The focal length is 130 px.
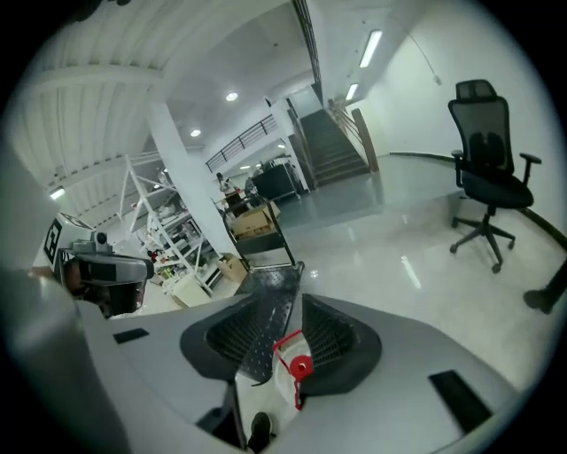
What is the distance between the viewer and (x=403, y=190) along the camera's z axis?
45.66 inches

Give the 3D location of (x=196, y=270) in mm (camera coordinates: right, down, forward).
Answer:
(-1051, 504, 1471)

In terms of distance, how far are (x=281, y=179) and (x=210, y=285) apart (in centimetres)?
222.5

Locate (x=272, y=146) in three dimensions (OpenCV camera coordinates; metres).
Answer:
(-0.451, -4.522, 6.552)

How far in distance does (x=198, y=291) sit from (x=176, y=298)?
0.296 m

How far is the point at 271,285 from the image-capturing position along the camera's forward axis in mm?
1042

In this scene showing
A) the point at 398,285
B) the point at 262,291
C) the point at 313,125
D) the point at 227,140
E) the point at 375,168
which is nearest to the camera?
the point at 398,285

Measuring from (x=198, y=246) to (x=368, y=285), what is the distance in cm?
191.8

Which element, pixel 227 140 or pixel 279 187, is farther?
pixel 227 140

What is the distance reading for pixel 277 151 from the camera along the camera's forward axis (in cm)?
719.8

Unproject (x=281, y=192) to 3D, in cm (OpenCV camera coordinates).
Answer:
(1.0, -77.8, 271.8)

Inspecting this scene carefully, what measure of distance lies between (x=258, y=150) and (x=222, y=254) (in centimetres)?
666.6

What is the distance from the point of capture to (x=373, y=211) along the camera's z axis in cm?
109.4

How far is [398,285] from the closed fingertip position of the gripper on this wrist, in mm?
1045

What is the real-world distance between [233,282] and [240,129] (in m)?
7.689

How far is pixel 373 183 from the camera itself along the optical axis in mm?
1717

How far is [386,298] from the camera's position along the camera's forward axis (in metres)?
0.674

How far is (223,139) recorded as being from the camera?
254.69 inches

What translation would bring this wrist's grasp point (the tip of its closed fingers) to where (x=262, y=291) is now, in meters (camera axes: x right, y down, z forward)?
(-0.140, 0.443, 0.924)

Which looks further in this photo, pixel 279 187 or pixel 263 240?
pixel 279 187

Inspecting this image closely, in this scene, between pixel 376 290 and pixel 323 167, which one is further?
pixel 323 167

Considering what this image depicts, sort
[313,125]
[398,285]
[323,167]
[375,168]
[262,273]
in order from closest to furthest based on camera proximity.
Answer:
[398,285] < [262,273] < [375,168] < [323,167] < [313,125]

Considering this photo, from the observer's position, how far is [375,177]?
191.5 cm

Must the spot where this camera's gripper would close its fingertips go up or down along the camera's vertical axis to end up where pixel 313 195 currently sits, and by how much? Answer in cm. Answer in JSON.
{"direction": "up", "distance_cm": 72.7}

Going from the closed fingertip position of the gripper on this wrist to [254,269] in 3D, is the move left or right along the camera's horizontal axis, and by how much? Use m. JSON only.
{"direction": "left", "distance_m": 0.257}

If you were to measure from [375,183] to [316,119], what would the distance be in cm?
493.8

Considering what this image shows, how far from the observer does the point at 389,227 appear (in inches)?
40.63
